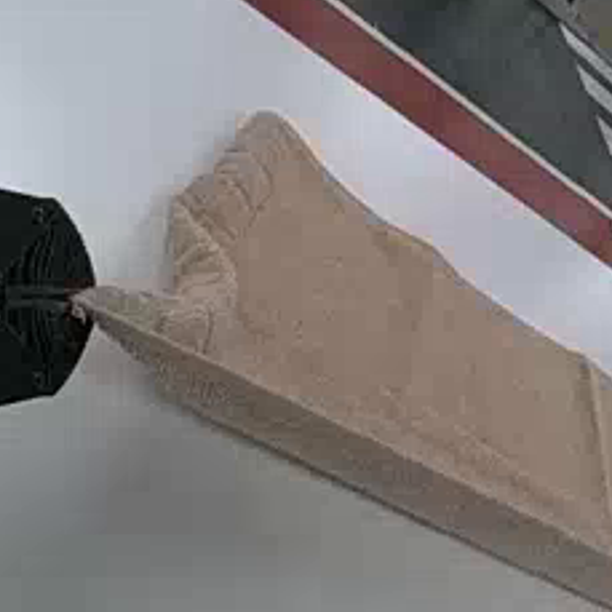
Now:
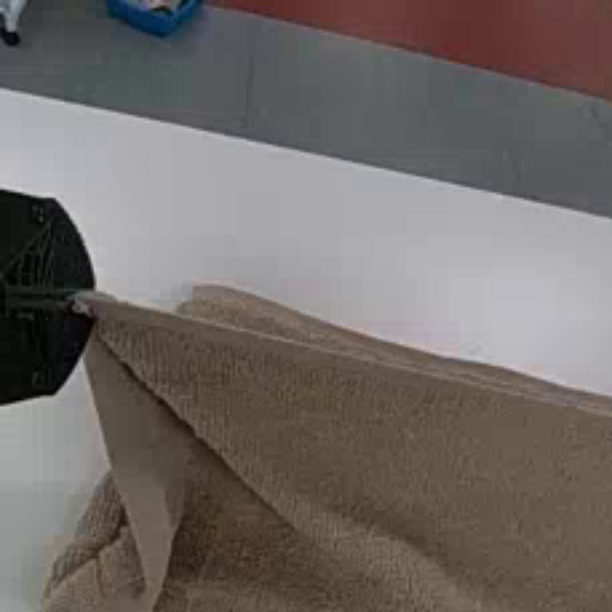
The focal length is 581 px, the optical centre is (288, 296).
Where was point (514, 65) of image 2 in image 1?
hidden
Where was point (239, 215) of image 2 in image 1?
[323, 99]
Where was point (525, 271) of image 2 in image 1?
[470, 202]
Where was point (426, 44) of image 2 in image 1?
hidden
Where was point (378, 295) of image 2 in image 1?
[393, 173]
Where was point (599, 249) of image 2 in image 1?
[511, 213]
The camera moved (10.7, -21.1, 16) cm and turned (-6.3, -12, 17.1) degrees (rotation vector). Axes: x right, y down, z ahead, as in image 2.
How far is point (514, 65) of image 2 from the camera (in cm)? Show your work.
Match in image 1: hidden, so can't triangulate
Depth by eye ~ 207.7 cm
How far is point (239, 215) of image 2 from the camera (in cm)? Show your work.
Match in image 1: (323, 99)
Lens distortion: small
With the camera's turn undone = (323, 99) rotated by (6.3, 12, -17.1) degrees = (376, -1)
Disparity in y = -1 - 215 = -216 px
Pixels from centre = -1 - 296 = -297 px
Depth = (focal length * move down - pixels from centre * move ahead) / disparity = (581 * (-21.1) - (-297) * 16) / (-216) = (-12259.1 - (-4752)) / (-216) = -7507.1 / (-216) = 34.8 cm
